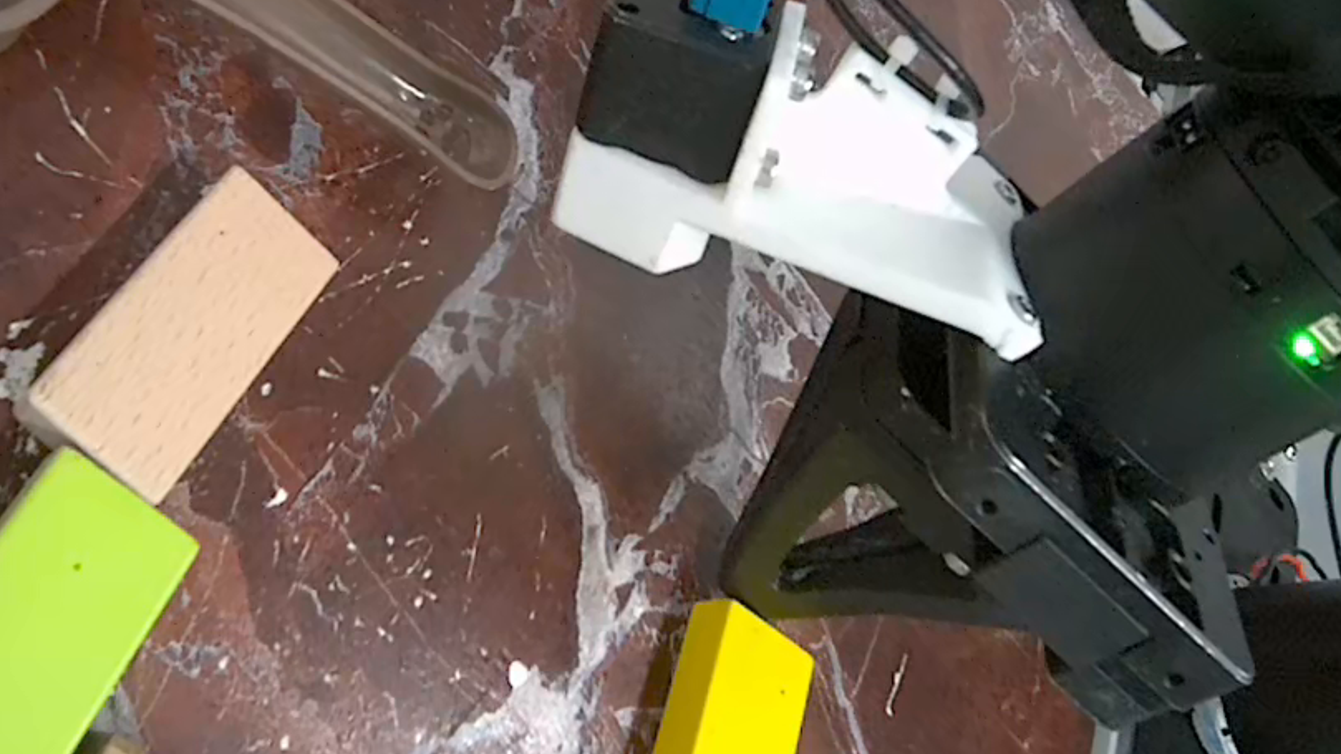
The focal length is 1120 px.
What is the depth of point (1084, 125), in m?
0.474
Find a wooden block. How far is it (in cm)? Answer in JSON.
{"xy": [163, 362], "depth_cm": 20.8}
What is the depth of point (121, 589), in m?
0.192
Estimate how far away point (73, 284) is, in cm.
21.7
